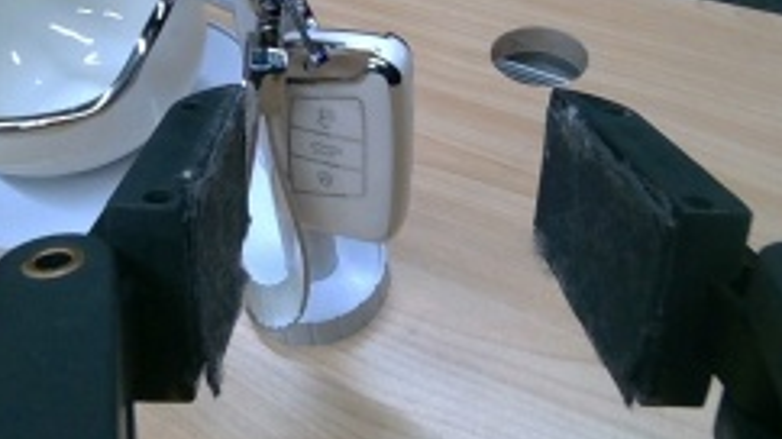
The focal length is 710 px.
Looking at the picture, what's the actual width of the white car key fob located at 340,140? Answer: Looks like 3.5 centimetres.
I'm trying to figure out if the white car key fob located at 340,140 or the bowl located at 37,46 is closer to the camera. Which? Answer: I'd say the white car key fob.
Give the 3D distance separating the bowl located at 37,46 and the white car key fob located at 340,140. Answer: They're about 21.6 centimetres apart.
